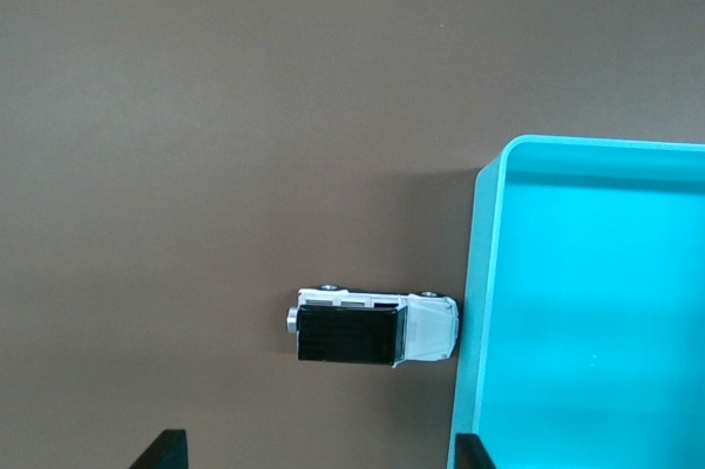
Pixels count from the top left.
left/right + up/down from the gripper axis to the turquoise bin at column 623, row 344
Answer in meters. 0.236 meters to the right; 0.021 meters down
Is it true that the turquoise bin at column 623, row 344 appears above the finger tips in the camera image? Yes
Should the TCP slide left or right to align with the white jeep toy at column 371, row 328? Right
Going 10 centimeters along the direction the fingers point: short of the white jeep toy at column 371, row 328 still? Yes
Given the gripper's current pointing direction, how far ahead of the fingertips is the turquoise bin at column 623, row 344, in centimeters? 20.7 centimeters
